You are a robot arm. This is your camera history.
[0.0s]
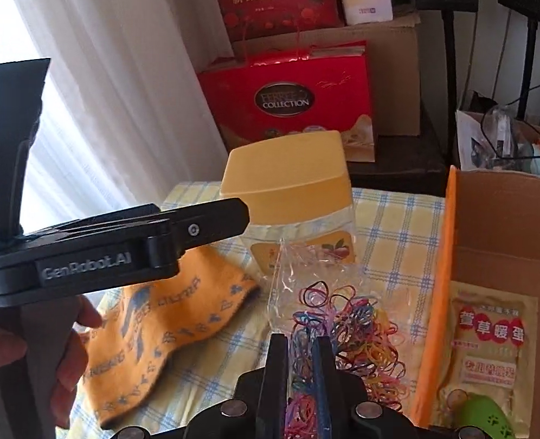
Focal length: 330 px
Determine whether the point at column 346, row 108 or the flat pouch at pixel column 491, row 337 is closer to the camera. flat pouch at pixel column 491, row 337
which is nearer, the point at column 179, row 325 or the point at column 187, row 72 point at column 179, row 325
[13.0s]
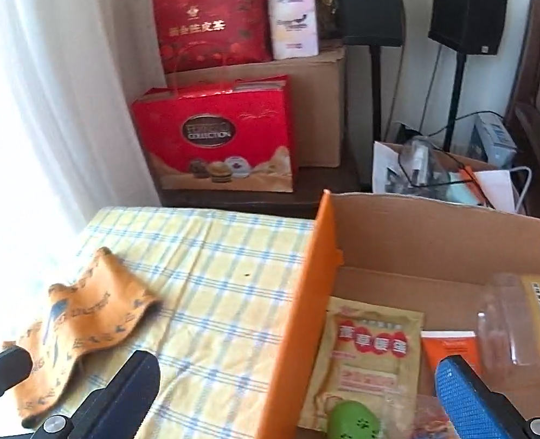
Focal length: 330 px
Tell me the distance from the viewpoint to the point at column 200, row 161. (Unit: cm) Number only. 70.1
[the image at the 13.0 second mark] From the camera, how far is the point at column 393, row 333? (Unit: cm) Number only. 25.8
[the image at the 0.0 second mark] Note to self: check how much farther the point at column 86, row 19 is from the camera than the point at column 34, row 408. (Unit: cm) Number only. 23.6
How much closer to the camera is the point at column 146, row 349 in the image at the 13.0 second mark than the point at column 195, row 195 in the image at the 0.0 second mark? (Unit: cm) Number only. 15.1
